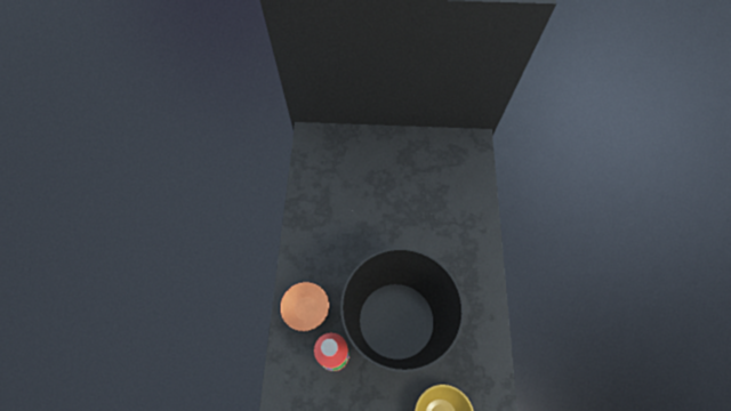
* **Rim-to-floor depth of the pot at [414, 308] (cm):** 15.6
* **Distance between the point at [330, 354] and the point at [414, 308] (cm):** 25.4
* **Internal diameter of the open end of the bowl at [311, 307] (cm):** 10.3
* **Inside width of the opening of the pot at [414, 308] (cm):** 22.5
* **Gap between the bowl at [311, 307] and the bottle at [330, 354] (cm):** 3.4
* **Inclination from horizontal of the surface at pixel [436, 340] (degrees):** 75
